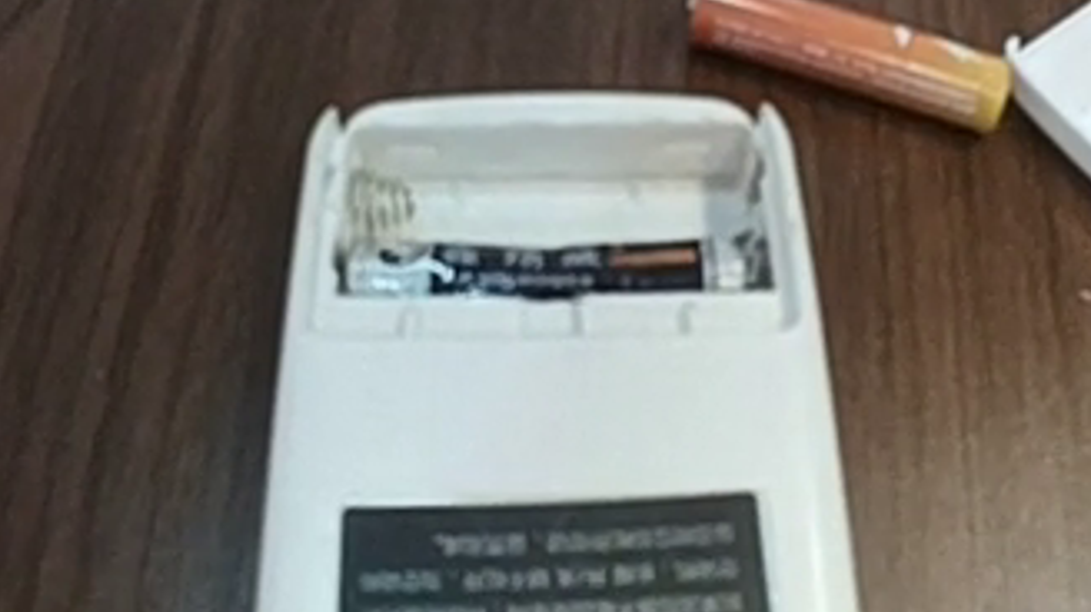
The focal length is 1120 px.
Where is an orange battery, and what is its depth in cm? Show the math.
Position in the image: (873, 58)
Edge pixels: (690, 1), (1004, 98)
Apparent size = sqrt((1004 - 690)**2 + (98 - 1)**2) = 329 px
Real size ~ 4.3 cm
Distance = focal length * real size / apparent size = 1120 * 4.3 / 329 = 14.6 cm
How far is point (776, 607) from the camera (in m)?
0.085
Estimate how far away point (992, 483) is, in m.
0.113
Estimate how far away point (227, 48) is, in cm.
15.3
